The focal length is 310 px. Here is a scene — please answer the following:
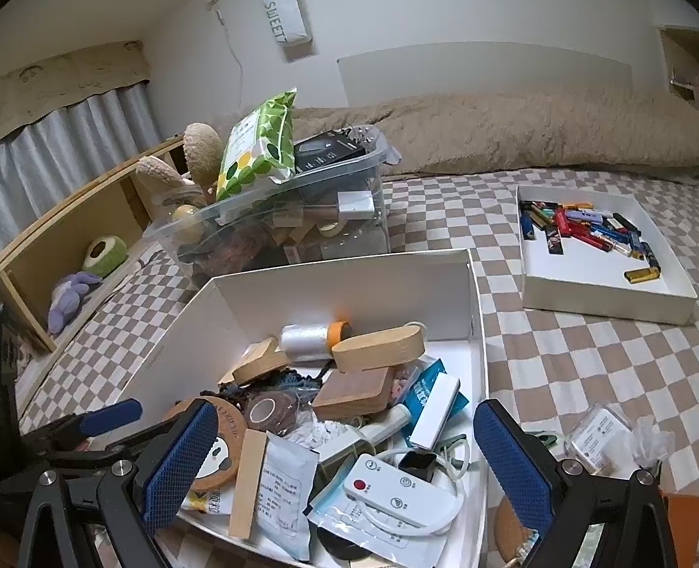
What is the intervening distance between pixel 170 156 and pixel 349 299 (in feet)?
3.188

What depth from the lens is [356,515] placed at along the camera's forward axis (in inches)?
6.51

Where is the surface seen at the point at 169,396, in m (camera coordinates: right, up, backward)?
(-0.196, -0.117, -0.276)

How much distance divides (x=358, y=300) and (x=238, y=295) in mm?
156

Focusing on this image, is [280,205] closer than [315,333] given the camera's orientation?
No

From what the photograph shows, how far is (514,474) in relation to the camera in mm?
70

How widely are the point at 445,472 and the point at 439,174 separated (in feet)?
2.423

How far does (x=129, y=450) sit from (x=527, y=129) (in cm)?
90.6

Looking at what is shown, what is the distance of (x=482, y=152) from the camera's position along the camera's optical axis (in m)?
0.695

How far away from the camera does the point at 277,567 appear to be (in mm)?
165

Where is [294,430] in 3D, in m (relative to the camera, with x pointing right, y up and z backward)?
(-0.047, -0.123, -0.237)

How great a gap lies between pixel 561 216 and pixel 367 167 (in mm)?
375

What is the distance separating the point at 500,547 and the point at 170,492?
0.725ft

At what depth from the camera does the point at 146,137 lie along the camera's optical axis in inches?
41.56

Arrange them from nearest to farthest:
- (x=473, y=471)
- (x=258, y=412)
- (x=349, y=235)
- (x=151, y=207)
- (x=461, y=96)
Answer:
(x=473, y=471)
(x=258, y=412)
(x=349, y=235)
(x=461, y=96)
(x=151, y=207)

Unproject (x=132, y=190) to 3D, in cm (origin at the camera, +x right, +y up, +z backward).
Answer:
(-85.1, 39.5, -96.0)

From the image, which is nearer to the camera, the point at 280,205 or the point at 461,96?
the point at 280,205

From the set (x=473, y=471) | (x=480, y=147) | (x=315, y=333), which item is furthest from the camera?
(x=480, y=147)

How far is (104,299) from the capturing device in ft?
2.110

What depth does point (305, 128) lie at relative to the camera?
0.908 metres

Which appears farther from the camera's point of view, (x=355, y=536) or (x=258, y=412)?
(x=258, y=412)

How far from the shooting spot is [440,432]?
218mm

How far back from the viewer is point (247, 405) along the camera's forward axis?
27.2 cm
